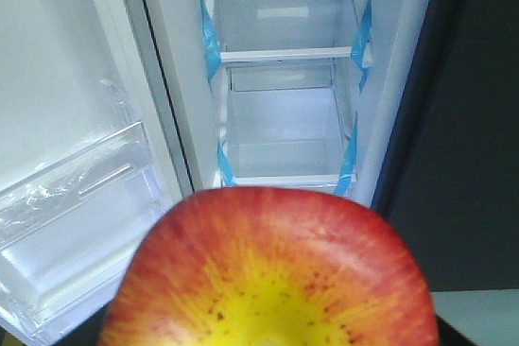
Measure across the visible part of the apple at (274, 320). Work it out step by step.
Physical span: about 6.2 cm
Opposite edges: (105, 320), (435, 320)
Apparent span = 435 - 105 = 330 px
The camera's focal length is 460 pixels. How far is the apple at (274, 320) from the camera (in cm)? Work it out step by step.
Distance from the camera = focal length * physical span / apparent span = 460 * 6.2 / 330 = 8.6 cm
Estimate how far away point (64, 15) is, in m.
0.50
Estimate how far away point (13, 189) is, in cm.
51.5
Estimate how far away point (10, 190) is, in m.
0.51
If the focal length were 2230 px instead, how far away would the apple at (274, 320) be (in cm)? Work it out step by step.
Distance from the camera = focal length * physical span / apparent span = 2230 * 6.2 / 330 = 41.9 cm
